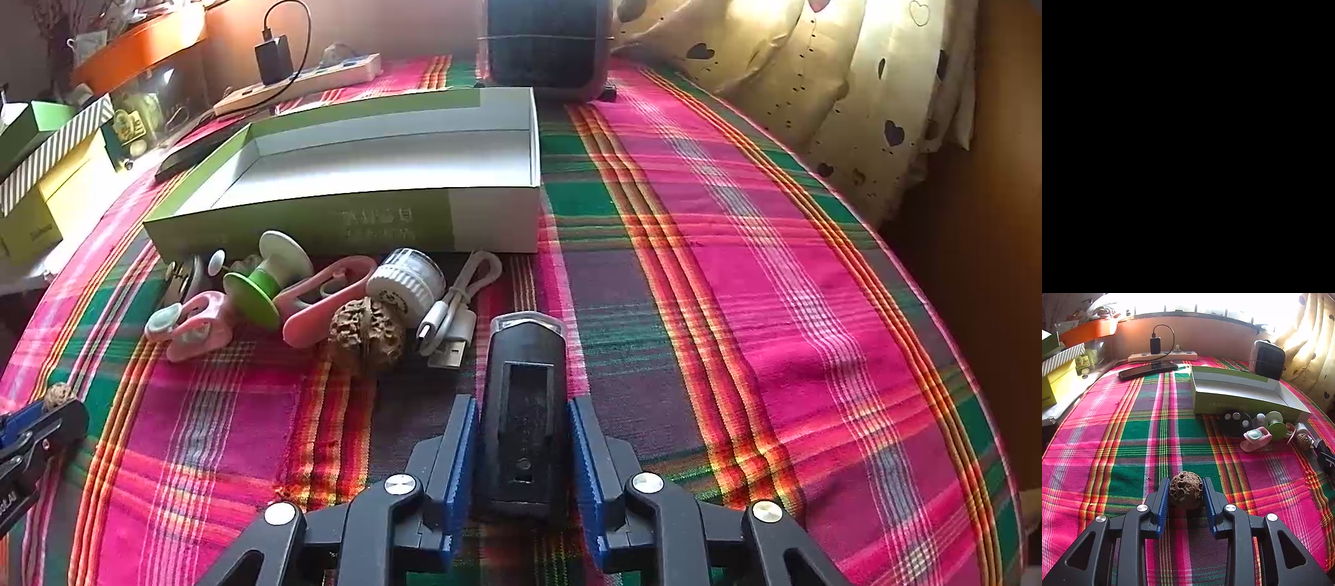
Of pixel <1148, 399> and pixel <1241, 455>, the camera is closer to pixel <1241, 455>.
Measured from the camera, the plaid tablecloth seen at <1131, 437> is 166 mm away.
Along the camera's viewing axis, pixel <1088, 523> is 85 mm out.
